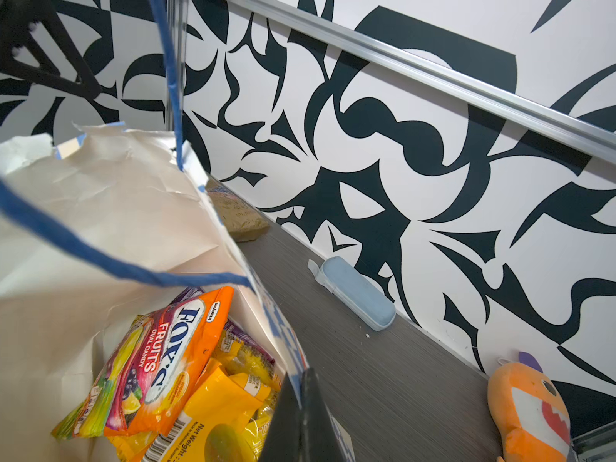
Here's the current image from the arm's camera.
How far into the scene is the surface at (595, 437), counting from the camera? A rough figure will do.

Roughly 47 centimetres

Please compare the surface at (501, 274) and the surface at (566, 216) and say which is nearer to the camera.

The surface at (566, 216)

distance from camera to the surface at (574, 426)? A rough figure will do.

Roughly 50 centimetres

